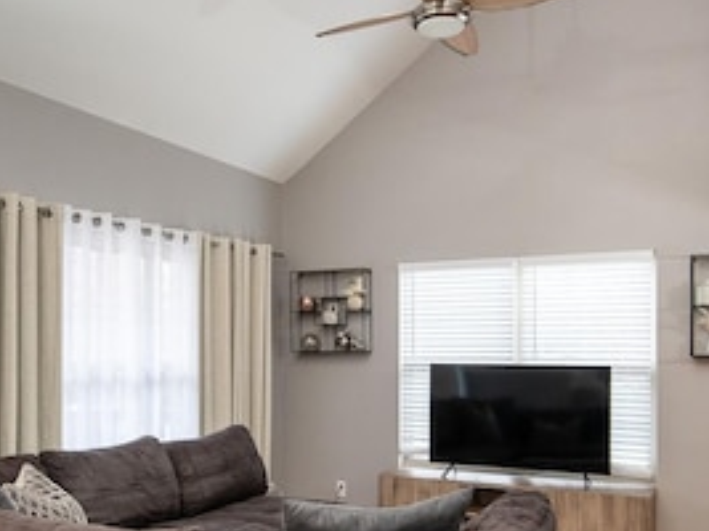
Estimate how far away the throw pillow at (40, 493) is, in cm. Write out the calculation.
Edges: (20, 467), (87, 522)
Actual size: about 39.4 cm
Size in pixels = sqrt((87 - 20)^2 + (522 - 467)^2) = 87 px
Focal length: about 790 px
Depth = focal length * actual size / size in pixels = 790 * 39.4 / 87 = 357.8 cm
